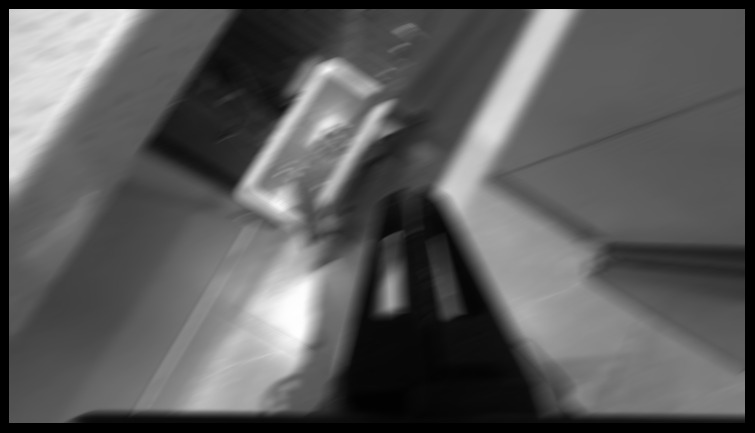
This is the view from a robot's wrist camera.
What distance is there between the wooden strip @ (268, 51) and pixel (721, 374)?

Around 135.6 centimetres.

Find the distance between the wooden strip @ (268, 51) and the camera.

Around 40.3 centimetres.

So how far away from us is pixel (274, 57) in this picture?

Around 40.2 centimetres.

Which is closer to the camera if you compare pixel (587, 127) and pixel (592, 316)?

Pixel (587, 127).

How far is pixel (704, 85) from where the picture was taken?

Around 41.9 centimetres.

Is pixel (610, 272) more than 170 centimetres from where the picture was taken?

No.

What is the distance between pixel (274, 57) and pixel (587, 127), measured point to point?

Around 48.5 centimetres.

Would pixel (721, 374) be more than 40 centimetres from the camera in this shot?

Yes.

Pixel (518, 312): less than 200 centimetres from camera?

Yes.

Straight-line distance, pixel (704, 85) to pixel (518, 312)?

Around 72.1 centimetres.

